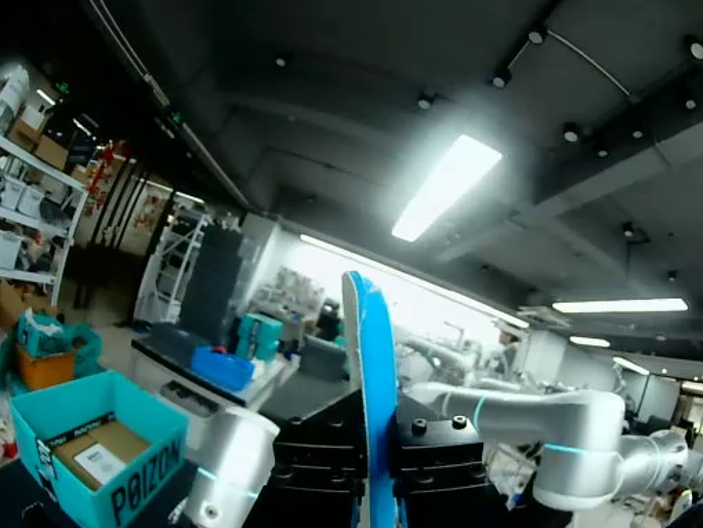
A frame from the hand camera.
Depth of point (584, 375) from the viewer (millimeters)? approx. 3926 millimeters
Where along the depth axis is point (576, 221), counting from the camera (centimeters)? approx. 223.7 centimeters
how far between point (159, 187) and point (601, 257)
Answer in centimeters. approx. 551.4 centimeters
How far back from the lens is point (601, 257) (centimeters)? approx. 228.8 centimeters
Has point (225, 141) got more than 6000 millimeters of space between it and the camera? no
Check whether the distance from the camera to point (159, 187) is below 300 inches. yes
